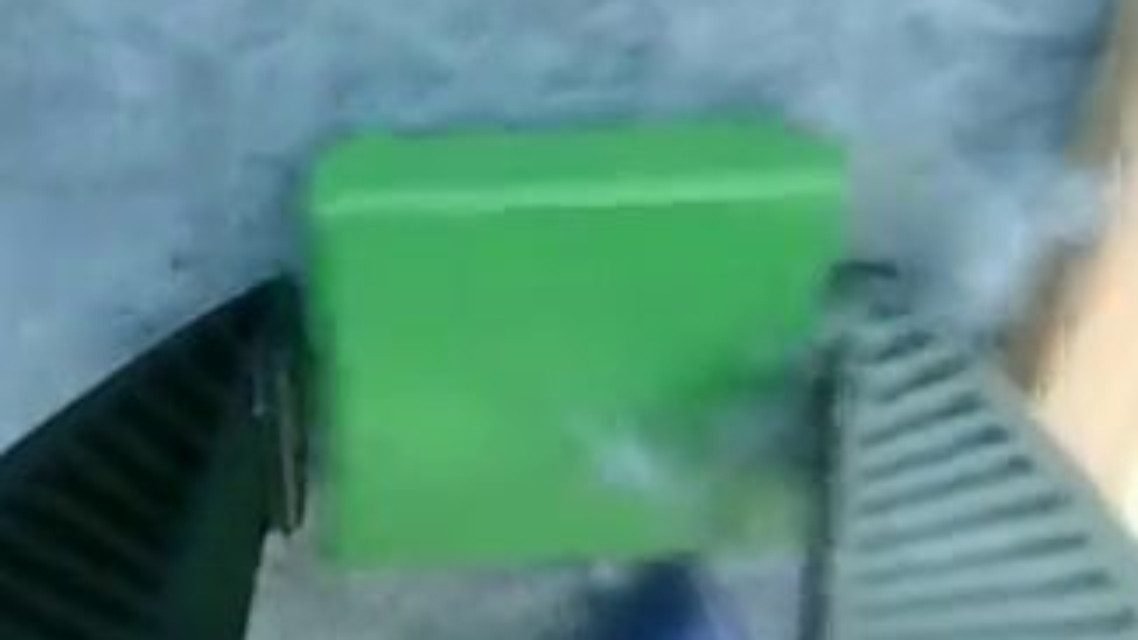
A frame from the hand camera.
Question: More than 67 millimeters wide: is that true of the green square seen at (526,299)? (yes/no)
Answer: no

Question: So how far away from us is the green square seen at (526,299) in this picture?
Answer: about 4.2 inches

